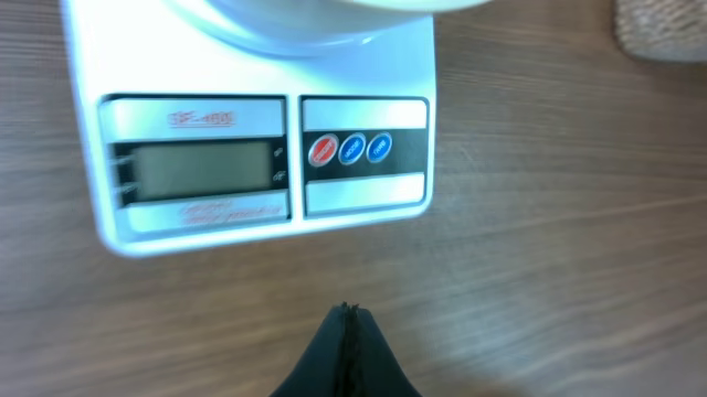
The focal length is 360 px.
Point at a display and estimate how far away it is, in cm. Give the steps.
Location: (182, 170)
Edge pixels: (201, 144), (203, 194)
Span in the image = sqrt((203 - 201)^2 + (194 - 144)^2) = 50 px
Real span: about 2.1 cm
Depth = focal length * real span / span in the image = 360 * 2.1 / 50 = 15.1 cm
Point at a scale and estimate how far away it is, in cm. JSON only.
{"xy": [251, 145], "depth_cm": 15.0}
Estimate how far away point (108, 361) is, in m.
0.151
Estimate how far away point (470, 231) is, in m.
0.226
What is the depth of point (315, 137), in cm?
16.1
